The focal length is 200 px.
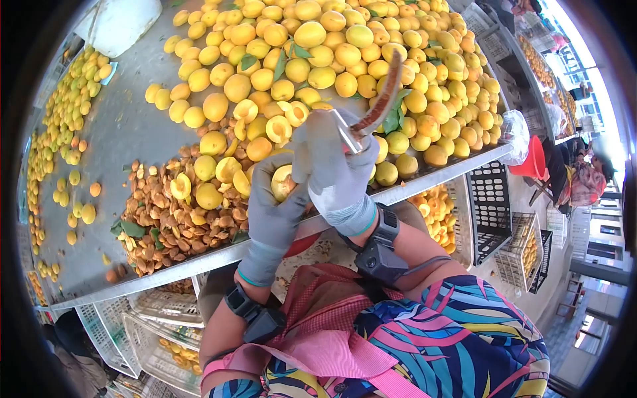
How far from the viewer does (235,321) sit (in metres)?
0.223

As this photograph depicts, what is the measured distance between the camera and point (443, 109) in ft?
1.060

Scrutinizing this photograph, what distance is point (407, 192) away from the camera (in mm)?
336

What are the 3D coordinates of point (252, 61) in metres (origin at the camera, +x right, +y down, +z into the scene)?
(-0.134, -0.258, 0.280)

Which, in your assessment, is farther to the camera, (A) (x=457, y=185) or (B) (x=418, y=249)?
(A) (x=457, y=185)

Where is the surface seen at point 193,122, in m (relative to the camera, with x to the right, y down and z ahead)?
(-0.236, -0.147, 0.282)

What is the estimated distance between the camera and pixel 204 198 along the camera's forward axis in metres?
0.285

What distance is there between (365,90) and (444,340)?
16.06 inches

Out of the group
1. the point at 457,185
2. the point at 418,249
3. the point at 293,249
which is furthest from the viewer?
the point at 457,185

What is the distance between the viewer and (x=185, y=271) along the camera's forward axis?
26.9 cm

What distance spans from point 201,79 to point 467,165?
0.569m

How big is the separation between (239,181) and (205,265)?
0.145 meters

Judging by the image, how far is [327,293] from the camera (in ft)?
1.293

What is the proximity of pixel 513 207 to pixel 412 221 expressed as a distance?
4.972ft

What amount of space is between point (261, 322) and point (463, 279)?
0.867ft

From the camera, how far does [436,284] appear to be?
0.230 m

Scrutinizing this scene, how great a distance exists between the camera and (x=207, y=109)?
10.92 inches

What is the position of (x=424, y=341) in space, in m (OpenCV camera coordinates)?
(0.106, 0.149, 0.170)

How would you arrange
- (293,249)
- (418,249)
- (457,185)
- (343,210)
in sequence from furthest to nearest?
(457,185)
(293,249)
(418,249)
(343,210)

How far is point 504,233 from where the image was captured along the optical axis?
696 millimetres

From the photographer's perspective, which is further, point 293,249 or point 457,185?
point 457,185

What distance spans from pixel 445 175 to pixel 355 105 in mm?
227
